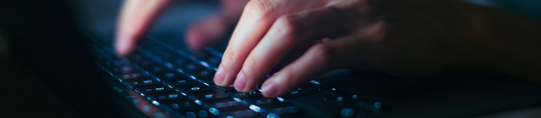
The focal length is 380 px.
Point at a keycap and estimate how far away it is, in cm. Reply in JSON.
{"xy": [209, 96], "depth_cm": 15.4}
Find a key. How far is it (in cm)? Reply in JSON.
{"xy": [166, 96], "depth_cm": 15.0}
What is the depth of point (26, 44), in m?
0.098
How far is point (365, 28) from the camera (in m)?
0.196
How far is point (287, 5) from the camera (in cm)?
20.8
